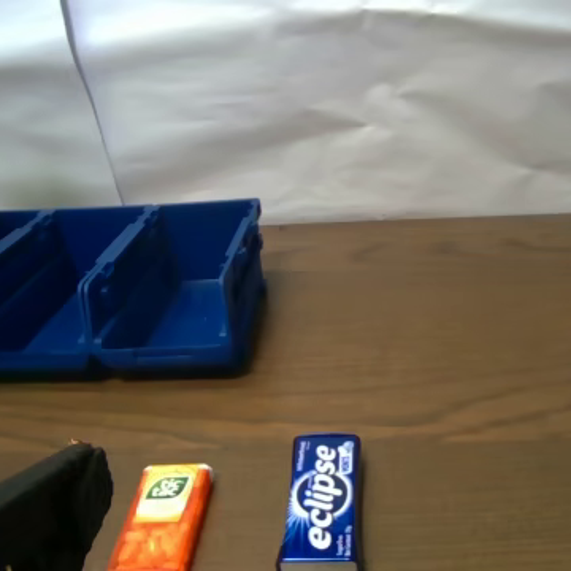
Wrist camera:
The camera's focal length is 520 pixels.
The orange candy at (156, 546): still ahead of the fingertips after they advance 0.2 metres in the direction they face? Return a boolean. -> false
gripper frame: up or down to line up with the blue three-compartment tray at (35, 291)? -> down
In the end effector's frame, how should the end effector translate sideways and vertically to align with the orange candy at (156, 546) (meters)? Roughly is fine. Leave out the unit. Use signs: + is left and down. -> [0.10, 0.15]
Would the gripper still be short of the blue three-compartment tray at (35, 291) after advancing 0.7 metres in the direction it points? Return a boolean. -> false
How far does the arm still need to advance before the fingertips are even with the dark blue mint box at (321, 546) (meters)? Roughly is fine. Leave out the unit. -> 0.08
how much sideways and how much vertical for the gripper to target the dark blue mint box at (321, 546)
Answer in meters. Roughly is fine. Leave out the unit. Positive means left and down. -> [0.02, 0.15]
